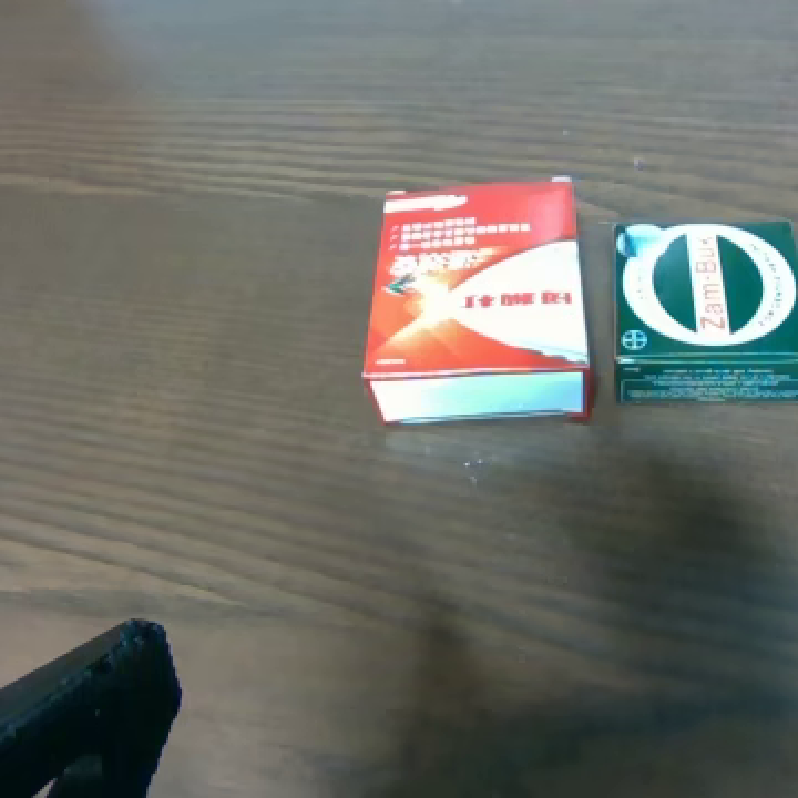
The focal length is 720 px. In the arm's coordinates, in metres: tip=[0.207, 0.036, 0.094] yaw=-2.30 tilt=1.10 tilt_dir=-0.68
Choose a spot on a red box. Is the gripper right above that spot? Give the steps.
Red box: at (475, 355)
Spot straight below the gripper: (527, 785)
Error right in the picture ≈ -0.013 m
Error up in the picture ≈ 0.117 m
Picture right, in the arm's axes = (cos(yaw), sin(yaw)) = (cos(-2.30), sin(-2.30)) = (-0.666, -0.746)
Picture up, in the arm's axes = (-sin(yaw), cos(yaw)) = (0.746, -0.666)
Move = error right × picture right + error up × picture up = -0.013 × (-0.666, -0.746) + 0.117 × (0.746, -0.666) = (0.096, -0.068) m
Goal = tip + move = (0.207, 0.036) + (0.096, -0.068) = (0.303, -0.032) m
Length of the move = √(0.096² + (-0.068)²) = 0.118 m
Lined up (within 0.02 m)? 0.118 ≥ 0.02, so no
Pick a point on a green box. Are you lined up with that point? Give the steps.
Green box: at (717, 331)
Spot straight below the gripper: (527, 785)
Error right in the picture ≈ 0.063 m
Error up in the picture ≈ 0.123 m
Picture right, in the arm's axes = (cos(yaw), sin(yaw)) = (cos(-2.30), sin(-2.30)) = (-0.666, -0.746)
Picture up, in the arm's axes = (-sin(yaw), cos(yaw)) = (0.746, -0.666)
Move = error right × picture right + error up × picture up = 0.063 × (-0.666, -0.746) + 0.123 × (0.746, -0.666) = (0.050, -0.129) m
Goal = tip + move = (0.207, 0.036) + (0.050, -0.129) = (0.257, -0.093) m
Length of the move = √(0.050² + (-0.129)²) = 0.138 m
Lined up (within 0.02 m)? 0.138 ≥ 0.02, so no
